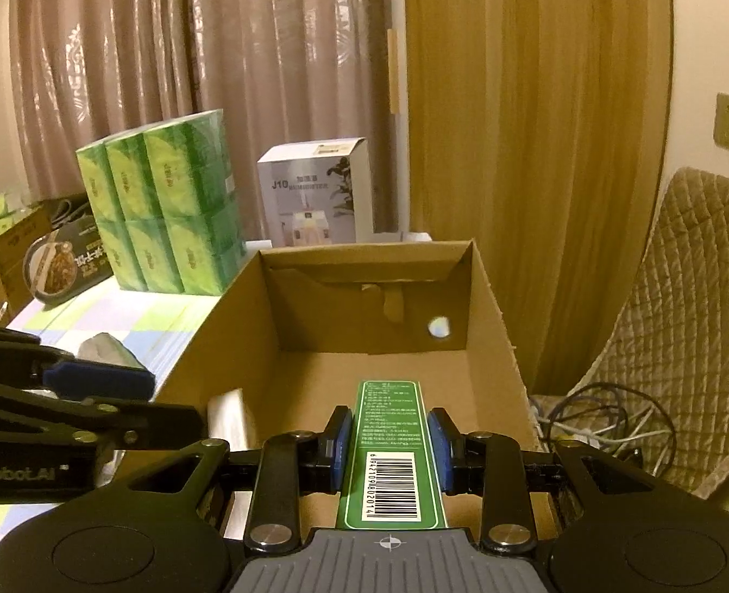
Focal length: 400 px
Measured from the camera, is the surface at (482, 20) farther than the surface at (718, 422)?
yes
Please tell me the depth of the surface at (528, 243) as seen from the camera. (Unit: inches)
28.3 inches
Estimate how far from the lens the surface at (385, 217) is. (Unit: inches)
59.2 inches
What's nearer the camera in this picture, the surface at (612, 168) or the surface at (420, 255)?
the surface at (420, 255)
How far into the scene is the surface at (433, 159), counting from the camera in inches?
25.7 inches
